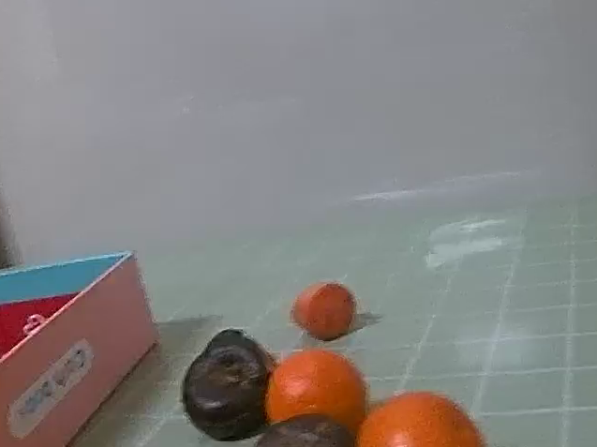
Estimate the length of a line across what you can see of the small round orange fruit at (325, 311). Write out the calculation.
True size ≈ 3.4 cm
Opposite edges: (291, 311), (355, 311)
Size in the image = 355 - 291 = 64 px
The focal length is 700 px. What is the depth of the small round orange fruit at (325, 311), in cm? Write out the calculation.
Distance from the camera = focal length × true size / size in the image = 700 × 3.4 / 64 = 37.2 cm
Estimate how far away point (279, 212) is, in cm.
64.9
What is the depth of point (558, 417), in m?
0.264
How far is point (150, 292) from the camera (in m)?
0.517
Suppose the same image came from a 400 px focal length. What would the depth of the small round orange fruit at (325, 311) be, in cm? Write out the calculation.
Distance from the camera = focal length × true size / size in the image = 400 × 3.4 / 64 = 21.2 cm
